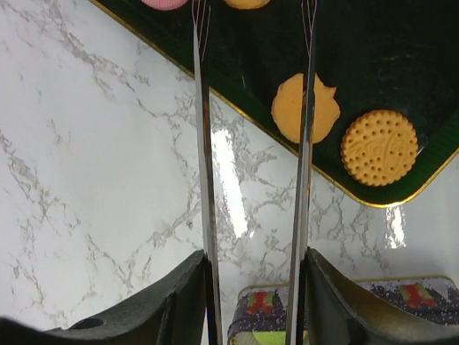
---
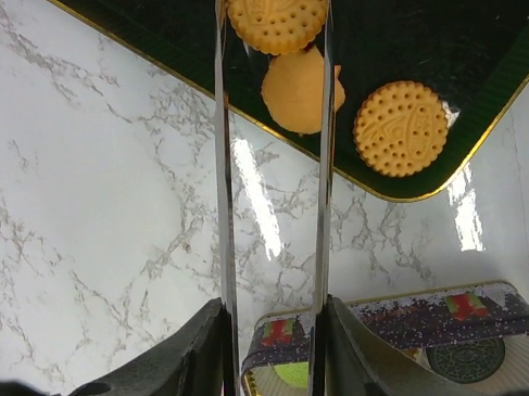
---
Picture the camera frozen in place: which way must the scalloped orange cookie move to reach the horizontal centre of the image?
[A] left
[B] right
A
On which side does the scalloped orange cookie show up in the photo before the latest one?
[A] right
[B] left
A
